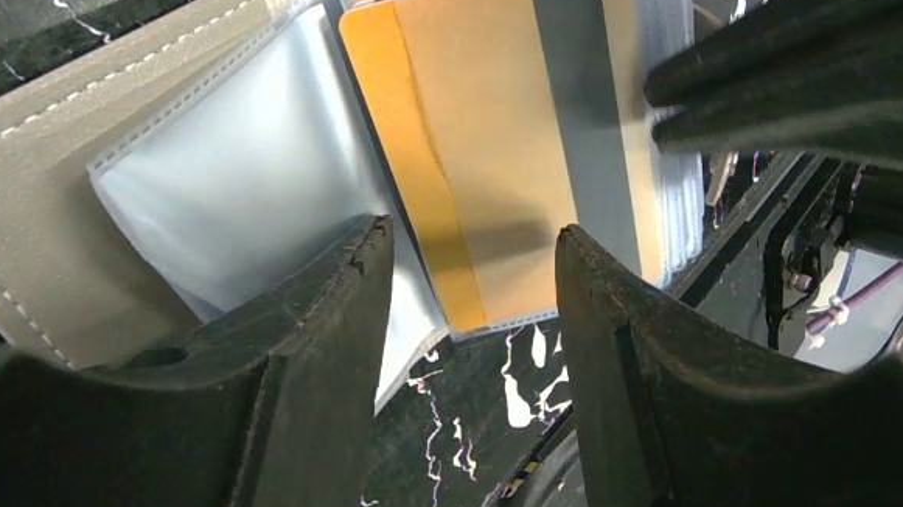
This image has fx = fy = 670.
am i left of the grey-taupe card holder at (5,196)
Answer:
No
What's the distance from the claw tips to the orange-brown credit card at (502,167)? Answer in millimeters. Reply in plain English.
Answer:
That's about 19 mm.
